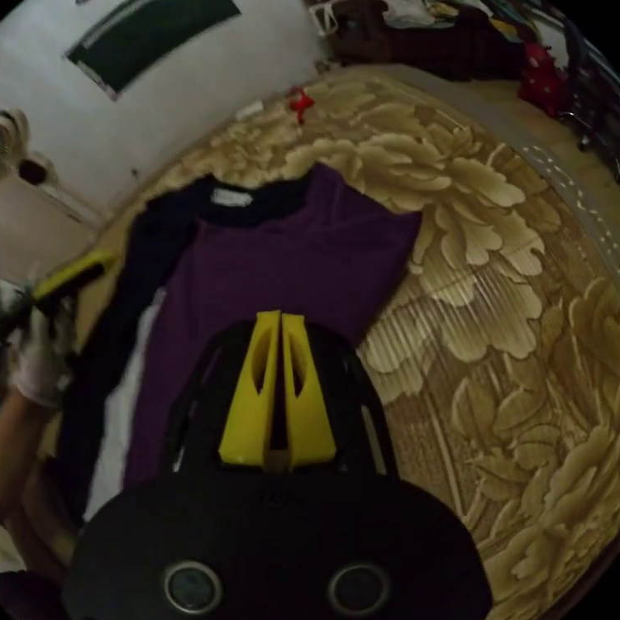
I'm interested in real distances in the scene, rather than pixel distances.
pixel (369, 508) / pixel (300, 483) distance: 0.7 inches
distance camera to pixel (369, 508): 1.6 inches
pixel (264, 491)-to-pixel (305, 156) depth gap: 8.0 inches
pixel (305, 156) / pixel (299, 155) distance: 0.4 inches
depth to pixel (355, 185): 8.2 inches
pixel (300, 483) depth value: 1.8 inches
